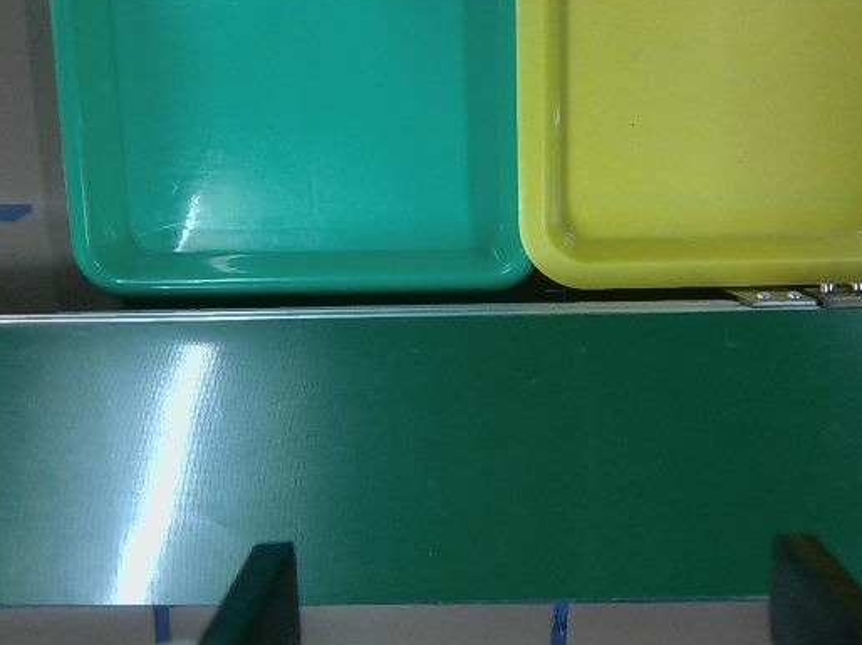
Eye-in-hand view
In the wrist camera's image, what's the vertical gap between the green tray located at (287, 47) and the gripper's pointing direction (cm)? up: 15
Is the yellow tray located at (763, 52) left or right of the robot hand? right
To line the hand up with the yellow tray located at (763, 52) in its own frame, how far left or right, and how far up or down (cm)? right: 15 / up: 15
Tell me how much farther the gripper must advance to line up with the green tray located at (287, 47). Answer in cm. 28
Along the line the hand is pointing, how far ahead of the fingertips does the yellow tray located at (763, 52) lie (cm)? 28
